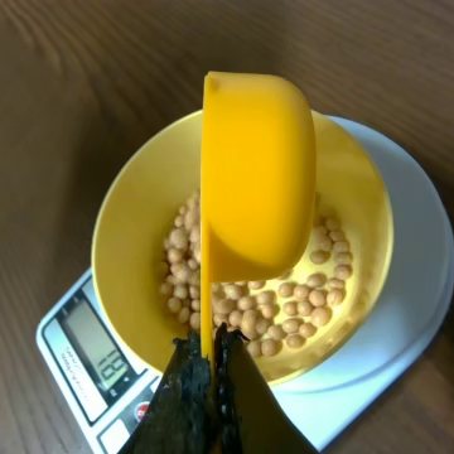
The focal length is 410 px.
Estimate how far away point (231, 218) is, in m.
0.098
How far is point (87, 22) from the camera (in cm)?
39.1
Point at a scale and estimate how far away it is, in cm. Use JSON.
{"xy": [107, 382], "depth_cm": 22.0}
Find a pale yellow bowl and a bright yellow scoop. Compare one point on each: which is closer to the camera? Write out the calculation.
Pale yellow bowl: at (155, 183), depth ≈ 19.8 cm
Bright yellow scoop: at (259, 145), depth ≈ 9.9 cm
Depths: 9.9 < 19.8
Closer to the camera: bright yellow scoop
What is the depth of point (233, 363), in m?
0.077
